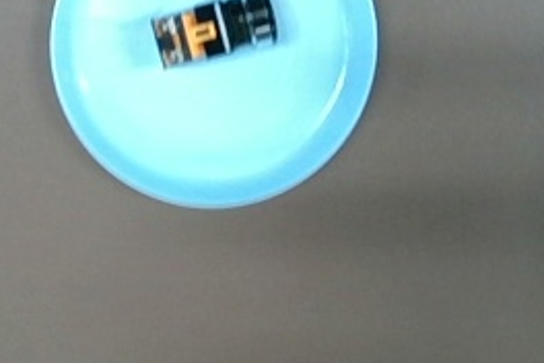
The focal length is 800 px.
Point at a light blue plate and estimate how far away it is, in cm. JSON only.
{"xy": [217, 133], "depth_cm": 47.6}
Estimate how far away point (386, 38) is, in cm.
46.9
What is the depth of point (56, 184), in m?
0.49
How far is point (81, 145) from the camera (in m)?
0.48
